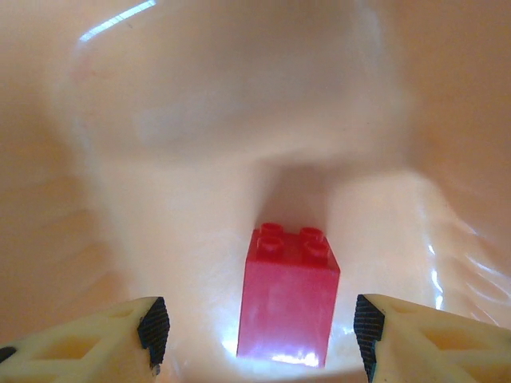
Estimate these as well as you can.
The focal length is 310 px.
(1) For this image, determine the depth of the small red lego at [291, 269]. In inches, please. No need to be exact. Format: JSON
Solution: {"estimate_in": 4}
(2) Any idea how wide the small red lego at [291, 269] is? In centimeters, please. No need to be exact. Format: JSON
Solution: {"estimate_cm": 3}
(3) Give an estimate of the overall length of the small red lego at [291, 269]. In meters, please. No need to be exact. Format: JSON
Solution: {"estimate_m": 0.05}
